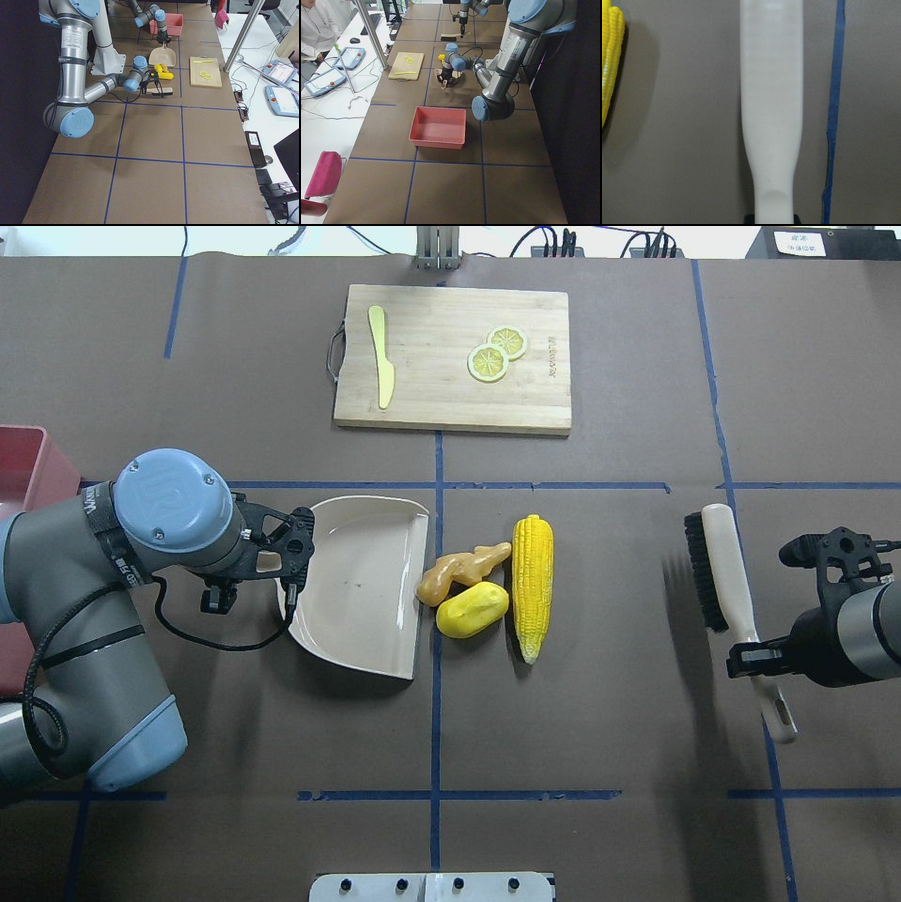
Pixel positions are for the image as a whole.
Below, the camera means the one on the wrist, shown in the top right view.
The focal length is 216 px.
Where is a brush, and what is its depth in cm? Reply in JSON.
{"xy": [773, 93], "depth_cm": 12.8}
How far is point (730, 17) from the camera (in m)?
0.251
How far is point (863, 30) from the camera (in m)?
0.224
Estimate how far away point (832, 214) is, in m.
0.219
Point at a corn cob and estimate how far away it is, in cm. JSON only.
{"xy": [611, 55], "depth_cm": 25.4}
